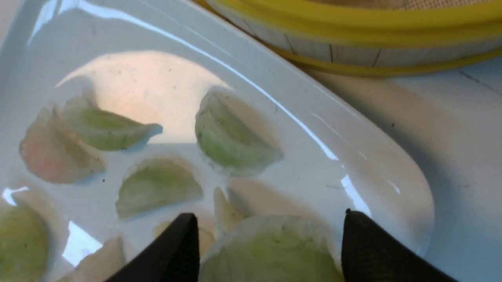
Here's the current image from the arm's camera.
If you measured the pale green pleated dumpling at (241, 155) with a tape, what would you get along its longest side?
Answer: 4.5 centimeters
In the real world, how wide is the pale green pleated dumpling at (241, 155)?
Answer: 2.6 centimeters
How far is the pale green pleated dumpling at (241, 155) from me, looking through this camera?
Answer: 17.9 centimeters
